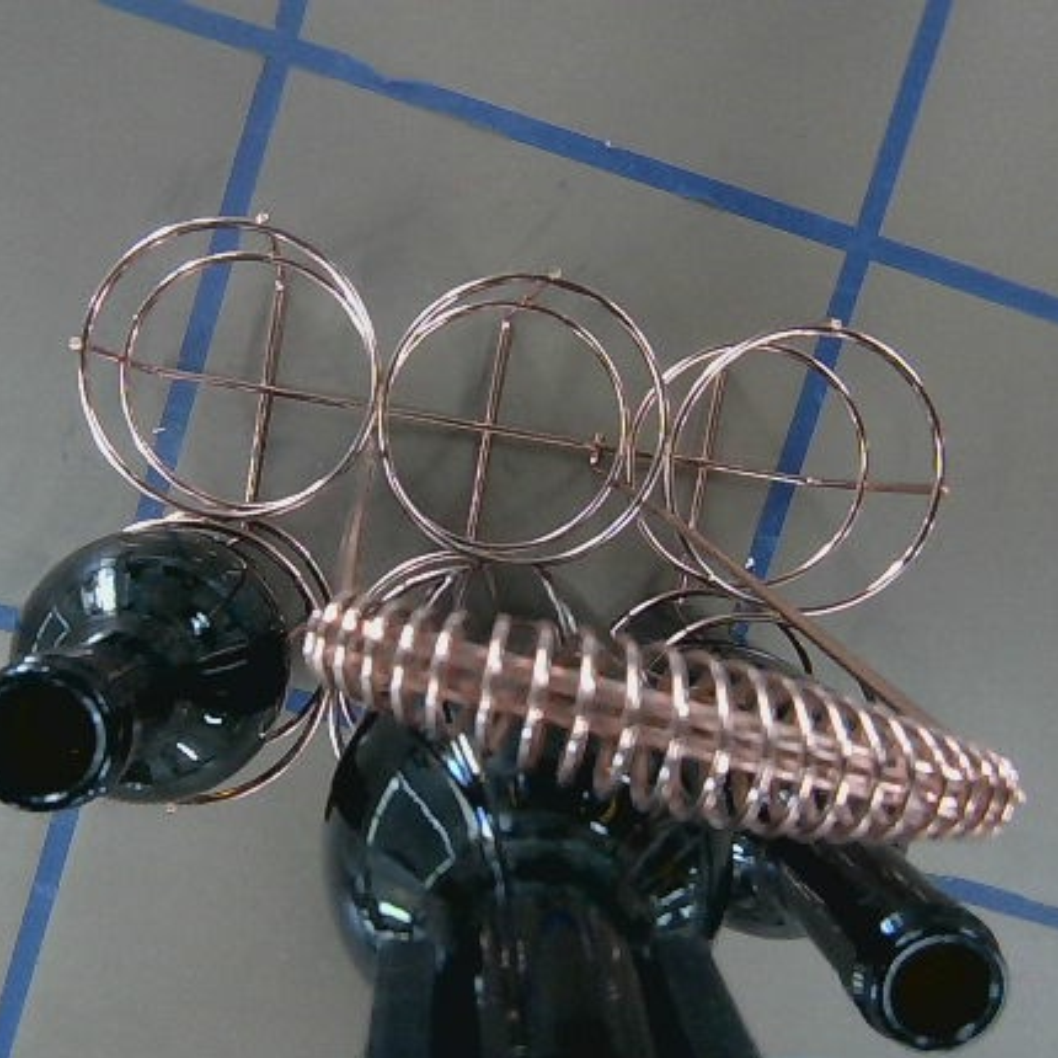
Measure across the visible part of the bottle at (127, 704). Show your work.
True size ≈ 6.8 cm
Edge pixels: (115, 534), (135, 801)
Size in the image = √((135 − 115)² + (801 − 534)²) = 268 px
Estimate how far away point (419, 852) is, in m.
0.172
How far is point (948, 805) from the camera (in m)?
0.144
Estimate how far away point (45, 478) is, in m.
0.437
